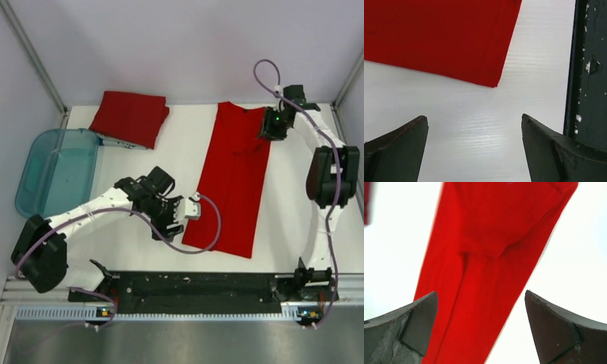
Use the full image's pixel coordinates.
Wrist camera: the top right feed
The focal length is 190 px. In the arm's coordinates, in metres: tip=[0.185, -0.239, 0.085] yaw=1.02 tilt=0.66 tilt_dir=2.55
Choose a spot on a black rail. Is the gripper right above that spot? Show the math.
Black rail: pixel (598, 67)
Going straight down, the gripper lands at: (472, 99)
Gap right in the picture ~ 0.152 m
Gap up in the picture ~ 0.036 m
Picture right, in the arm's axes = (cos(yaw), sin(yaw)) = (cos(1.02), sin(1.02)) = (0.523, 0.852)
Picture up, in the arm's axes = (-sin(yaw), cos(yaw)) = (-0.852, 0.523)
Move = gap right * picture right + gap up * picture up = 0.152 * (0.523, 0.852) + 0.036 * (-0.852, 0.523) = (0.049, 0.148) m
Target = tip + move = (0.185, -0.239) + (0.049, 0.148) = (0.234, -0.091) m
Distance to move = sqrt(0.049**2 + 0.148**2) = 0.156 m
Lined up (within 0.02 m)? 0.156 >= 0.02, so no
